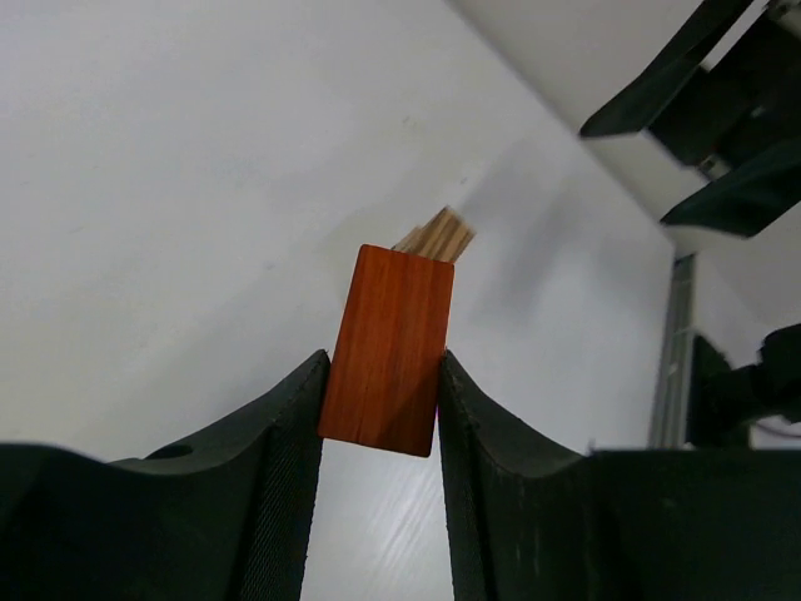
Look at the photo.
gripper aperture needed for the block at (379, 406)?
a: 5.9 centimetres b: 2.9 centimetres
b
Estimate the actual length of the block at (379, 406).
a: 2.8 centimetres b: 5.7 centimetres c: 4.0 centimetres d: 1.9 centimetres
b
